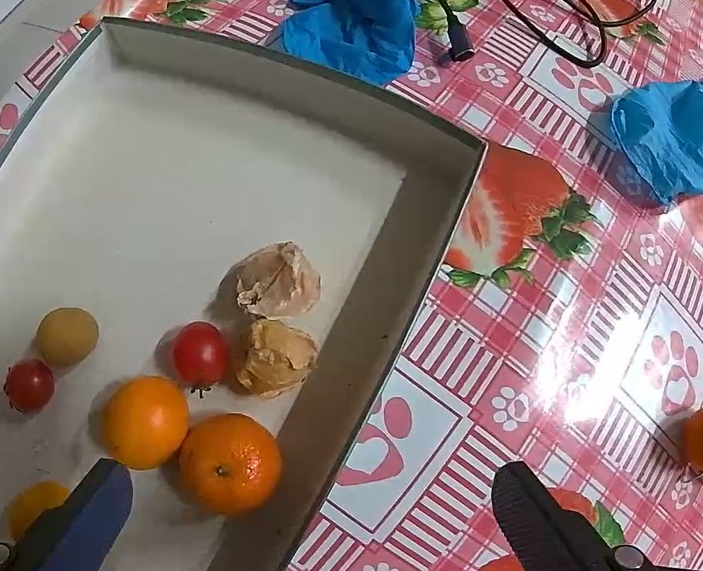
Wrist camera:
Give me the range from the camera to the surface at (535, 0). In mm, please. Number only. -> 249
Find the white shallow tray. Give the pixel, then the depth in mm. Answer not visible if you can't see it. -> (176, 152), 196 mm
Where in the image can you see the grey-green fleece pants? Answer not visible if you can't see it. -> not visible
